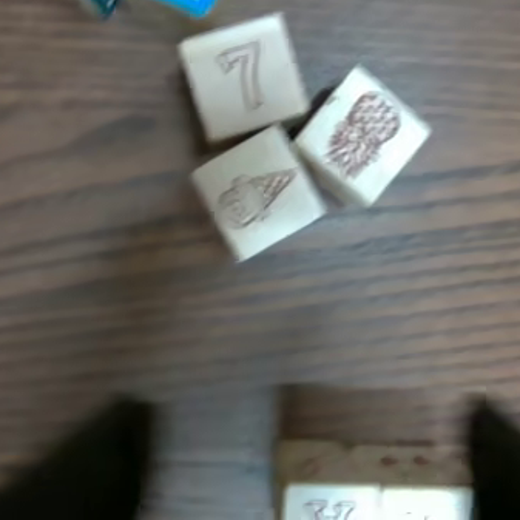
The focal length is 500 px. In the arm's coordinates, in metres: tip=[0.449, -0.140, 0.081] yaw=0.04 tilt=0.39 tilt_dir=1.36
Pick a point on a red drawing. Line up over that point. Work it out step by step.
Red drawing: pixel (369, 127)
Spot straight below the gripper: (263, 317)
Offset right in the image ≈ 0.029 m
Offset up in the image ≈ 0.064 m
Image right, in the arm's axes = (cos(yaw), sin(yaw)) = (cos(0.04), sin(0.04)) = (0.999, 0.040)
Image up, in the arm's axes = (-sin(yaw), cos(yaw)) = (-0.040, 0.999)
Move = offset right × image right + offset up × image up = 0.029 × (0.999, 0.040) + 0.064 × (-0.040, 0.999) = (0.026, 0.065) m
New position = tip + move = (0.449, -0.140) + (0.026, 0.065) = (0.475, -0.075) m
Length of the move = √(0.026² + 0.065²) = 0.070 m
Lined up before moving (within 0.02 m)? 0.070 ≥ 0.02, so no
